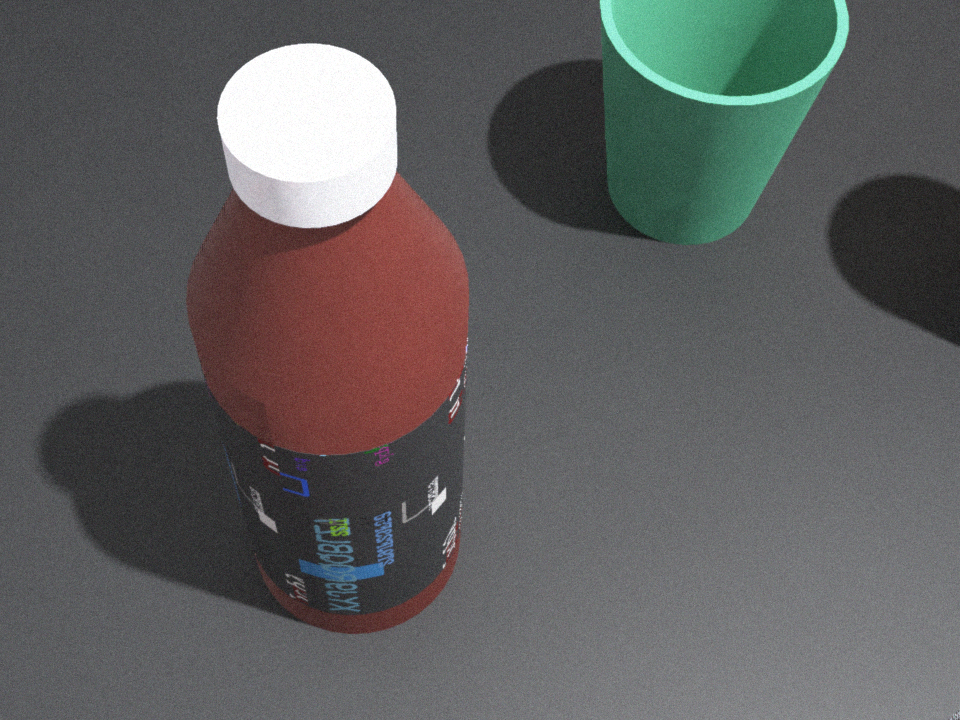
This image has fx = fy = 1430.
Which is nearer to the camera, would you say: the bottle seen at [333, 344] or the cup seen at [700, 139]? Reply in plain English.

Should be the bottle.

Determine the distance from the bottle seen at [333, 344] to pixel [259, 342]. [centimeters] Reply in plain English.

1.4 cm or so.

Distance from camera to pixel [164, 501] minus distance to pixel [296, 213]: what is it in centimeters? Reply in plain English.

Pixel [164, 501] sits 16.1 cm further back.

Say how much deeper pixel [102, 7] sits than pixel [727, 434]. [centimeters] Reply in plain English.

Approximately 7.7 cm.

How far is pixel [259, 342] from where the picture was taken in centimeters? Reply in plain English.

It's 26.9 cm away.

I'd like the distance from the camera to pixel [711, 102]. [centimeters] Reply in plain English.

37.9 cm.

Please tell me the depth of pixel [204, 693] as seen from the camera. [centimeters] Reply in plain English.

Its depth is about 37.6 cm.

